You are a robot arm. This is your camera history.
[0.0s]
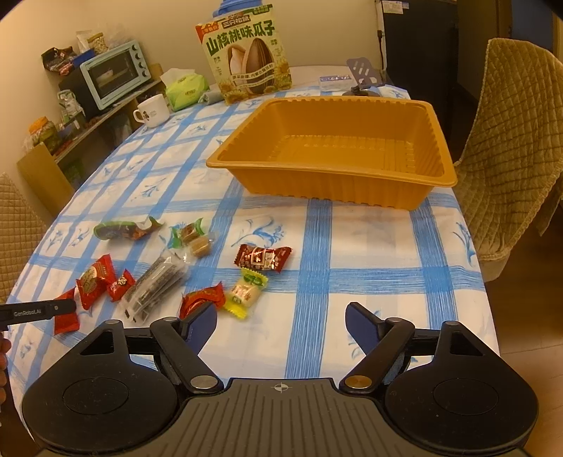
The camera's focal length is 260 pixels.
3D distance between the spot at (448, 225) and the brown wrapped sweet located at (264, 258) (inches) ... 8
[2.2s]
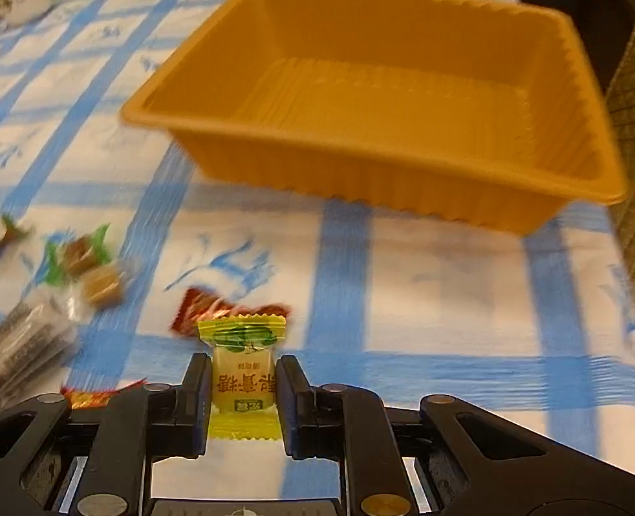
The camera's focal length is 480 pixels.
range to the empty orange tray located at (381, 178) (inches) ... 10
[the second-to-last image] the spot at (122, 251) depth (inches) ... 13
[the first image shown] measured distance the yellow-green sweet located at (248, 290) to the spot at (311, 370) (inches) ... 4
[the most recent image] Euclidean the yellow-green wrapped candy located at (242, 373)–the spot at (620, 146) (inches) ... 36
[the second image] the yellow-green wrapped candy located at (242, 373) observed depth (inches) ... 5
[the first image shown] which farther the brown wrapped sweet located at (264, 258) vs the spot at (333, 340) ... brown wrapped sweet located at (264, 258)
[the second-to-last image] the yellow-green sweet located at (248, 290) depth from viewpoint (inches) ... 9
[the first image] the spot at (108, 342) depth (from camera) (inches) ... 3
